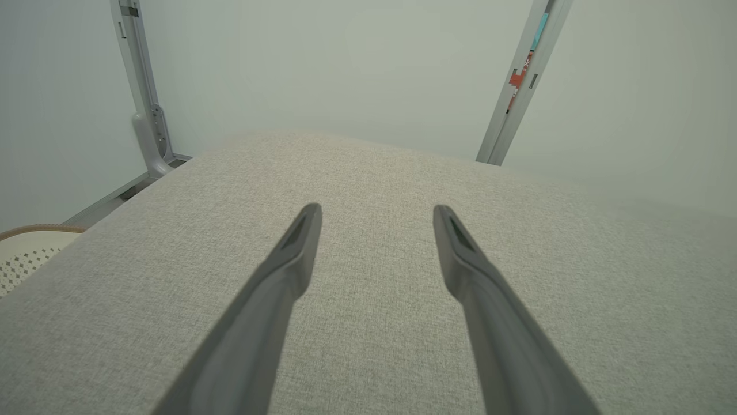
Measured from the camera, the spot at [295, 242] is 0.087 meters away.
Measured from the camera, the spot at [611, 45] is 0.614 meters away.
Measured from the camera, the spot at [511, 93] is 0.699 meters away.
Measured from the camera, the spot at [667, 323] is 0.232 meters away.
